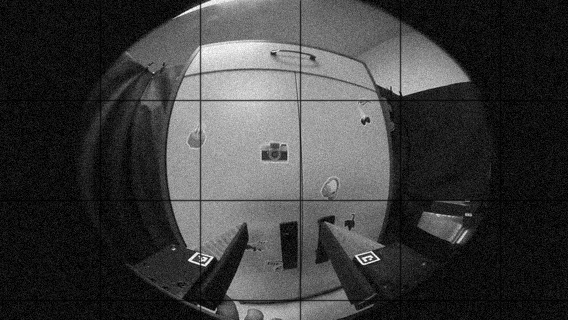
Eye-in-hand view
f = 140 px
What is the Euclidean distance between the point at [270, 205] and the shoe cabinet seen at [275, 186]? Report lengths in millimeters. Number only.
38
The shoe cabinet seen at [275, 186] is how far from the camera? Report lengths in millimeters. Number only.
242
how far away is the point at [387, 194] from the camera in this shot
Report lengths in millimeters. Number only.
303
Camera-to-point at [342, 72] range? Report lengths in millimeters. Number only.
296
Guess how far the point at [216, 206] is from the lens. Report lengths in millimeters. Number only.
219
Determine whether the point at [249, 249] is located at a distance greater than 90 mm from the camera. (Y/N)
Y
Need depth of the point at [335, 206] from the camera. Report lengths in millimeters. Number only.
268
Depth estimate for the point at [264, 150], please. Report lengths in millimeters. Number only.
240
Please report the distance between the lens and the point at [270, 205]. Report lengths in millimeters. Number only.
239
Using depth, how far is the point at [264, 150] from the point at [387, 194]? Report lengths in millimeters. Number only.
346
